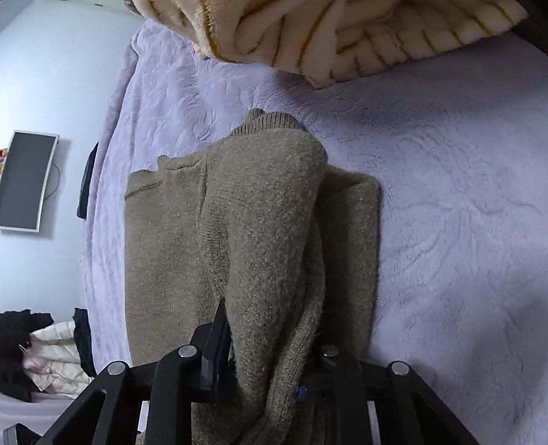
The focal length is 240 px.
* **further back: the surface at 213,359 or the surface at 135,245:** surface at 135,245
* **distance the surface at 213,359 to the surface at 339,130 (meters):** 0.119
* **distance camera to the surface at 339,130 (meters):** 0.116
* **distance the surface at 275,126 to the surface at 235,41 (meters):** 0.049
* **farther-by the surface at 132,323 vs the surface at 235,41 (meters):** 0.094
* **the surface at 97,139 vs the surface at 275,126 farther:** surface at 97,139
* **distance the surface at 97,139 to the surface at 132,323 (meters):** 1.861
